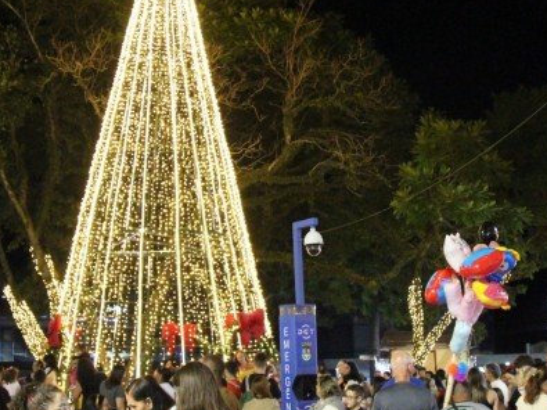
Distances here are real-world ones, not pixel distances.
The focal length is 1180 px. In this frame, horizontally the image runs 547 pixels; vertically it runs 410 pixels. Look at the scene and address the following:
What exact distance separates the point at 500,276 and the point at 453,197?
50.0 ft

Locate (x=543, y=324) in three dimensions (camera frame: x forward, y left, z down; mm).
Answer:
(60952, -13762, 6093)

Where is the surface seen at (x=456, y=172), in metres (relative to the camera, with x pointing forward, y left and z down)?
(29.80, -4.59, -0.82)

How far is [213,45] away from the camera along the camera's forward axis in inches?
1103

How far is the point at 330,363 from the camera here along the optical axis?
44429 mm

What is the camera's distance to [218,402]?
228 inches

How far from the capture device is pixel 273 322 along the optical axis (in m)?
38.9

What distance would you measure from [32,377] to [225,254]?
7.65 meters

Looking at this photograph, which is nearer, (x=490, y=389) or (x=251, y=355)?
(x=490, y=389)

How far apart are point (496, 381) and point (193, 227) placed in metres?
8.61

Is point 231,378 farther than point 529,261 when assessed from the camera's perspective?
No

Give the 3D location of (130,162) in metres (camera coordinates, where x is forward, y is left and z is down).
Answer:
(23.86, 2.88, -0.85)

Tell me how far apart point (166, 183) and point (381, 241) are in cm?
1342

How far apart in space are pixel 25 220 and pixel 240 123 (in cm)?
631

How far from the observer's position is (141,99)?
20.7m

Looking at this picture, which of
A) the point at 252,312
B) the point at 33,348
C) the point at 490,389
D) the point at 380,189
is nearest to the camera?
the point at 490,389

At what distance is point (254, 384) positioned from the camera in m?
12.4

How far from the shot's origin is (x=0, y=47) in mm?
27008

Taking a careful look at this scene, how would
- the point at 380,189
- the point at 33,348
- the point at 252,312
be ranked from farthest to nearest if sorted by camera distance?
the point at 380,189, the point at 33,348, the point at 252,312

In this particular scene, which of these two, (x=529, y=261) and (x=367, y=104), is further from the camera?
(x=529, y=261)

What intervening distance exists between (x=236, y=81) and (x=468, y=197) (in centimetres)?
644

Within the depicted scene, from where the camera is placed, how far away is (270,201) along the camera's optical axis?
3120cm

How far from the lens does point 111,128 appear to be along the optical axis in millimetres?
20762
